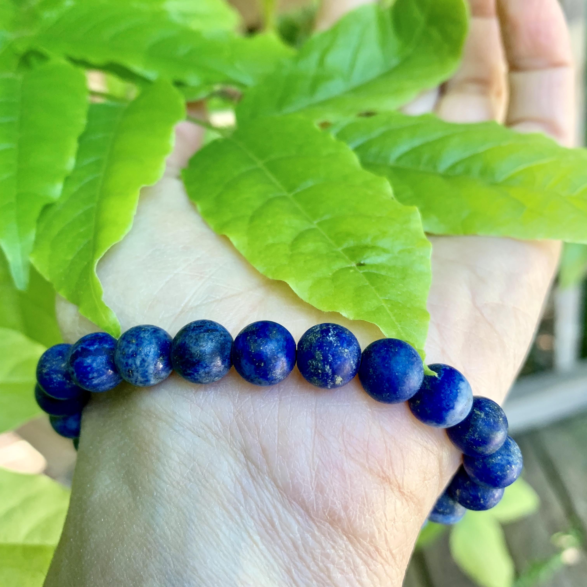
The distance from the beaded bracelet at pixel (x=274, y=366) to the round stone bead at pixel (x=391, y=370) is 0.017 m.
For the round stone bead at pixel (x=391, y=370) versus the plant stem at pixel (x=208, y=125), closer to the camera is the round stone bead.
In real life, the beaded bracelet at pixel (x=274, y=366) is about 0.071 m long.
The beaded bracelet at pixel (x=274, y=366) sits 0.106 m from the camera.
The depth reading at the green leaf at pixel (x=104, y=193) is 0.110 m.
